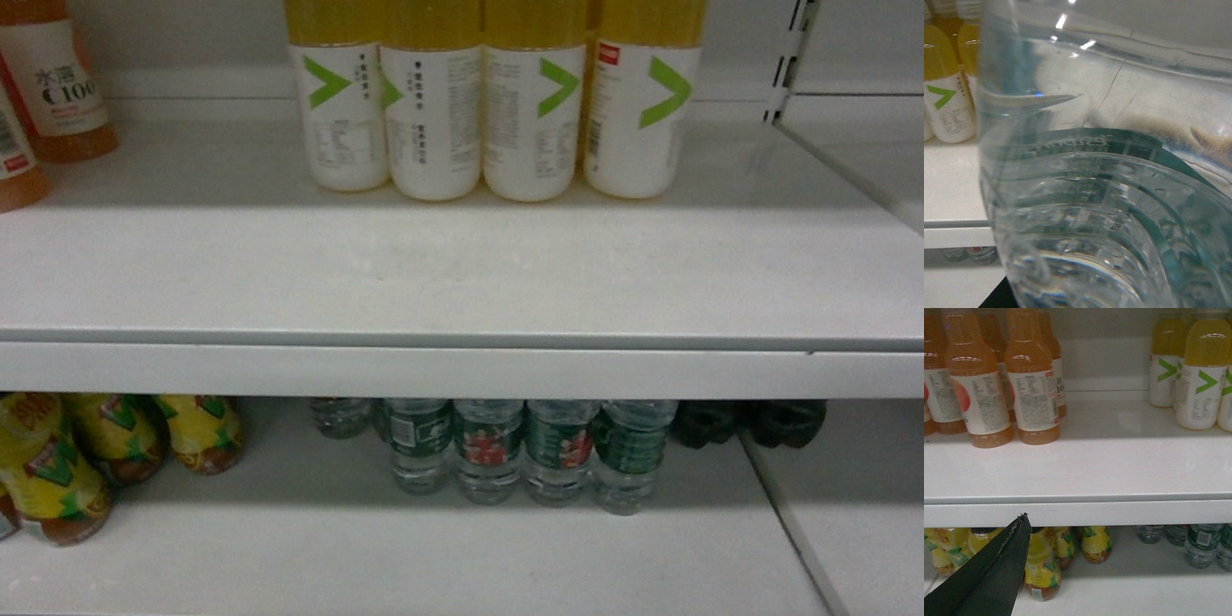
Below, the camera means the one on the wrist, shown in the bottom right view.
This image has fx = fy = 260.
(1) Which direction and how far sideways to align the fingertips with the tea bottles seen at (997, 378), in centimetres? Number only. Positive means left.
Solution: 16.0
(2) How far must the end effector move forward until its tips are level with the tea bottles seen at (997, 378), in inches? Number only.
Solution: 11.3
